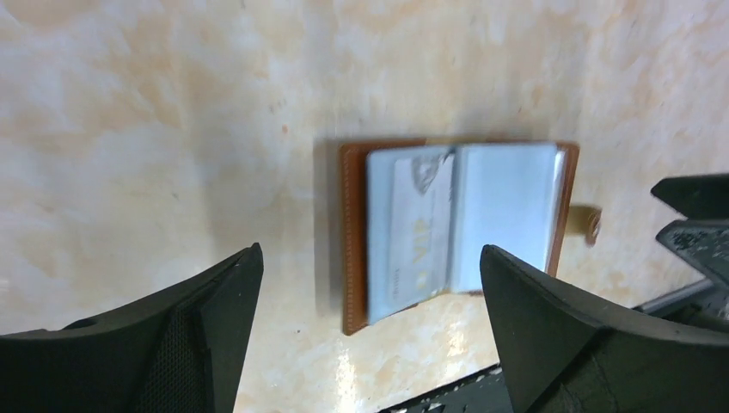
After the wrist spins the camera 360 degrees about its viewing axis, where does the wallet appear, right or left?
right
To tap the wallet on the edge nearest to the gripper, which edge should the gripper aim for, left or right as seen by the camera?
left
